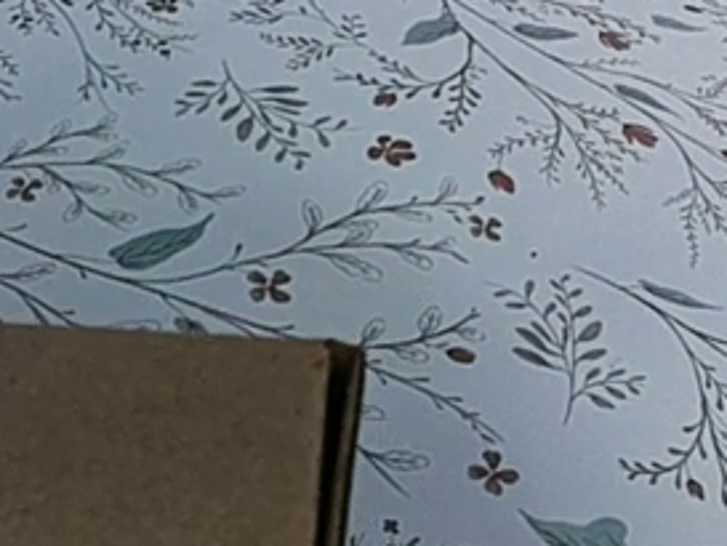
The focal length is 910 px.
Prompt: Where along the depth axis is the point at [613, 155], counting from the camera?
A) 33 cm
B) 18 cm
Response: A

Prompt: I need to know if the point at [110, 171] is closer than 10 cm to the camera.
A) Yes
B) No
Response: B

Prompt: Of the two, the point at [493, 145] and the point at [241, 310], which one is farther back?
A) the point at [241, 310]
B) the point at [493, 145]
Response: B

Prompt: What's the depth of the point at [366, 544] in this frame?
A) 11 cm
B) 21 cm
Response: B

Prompt: Tell me the distance between the camera and the point at [94, 153].
A) 41 cm
B) 29 cm
C) 21 cm
Response: B

Prompt: what depth is the point at [587, 339] at
A) 13 cm
B) 26 cm
Response: B

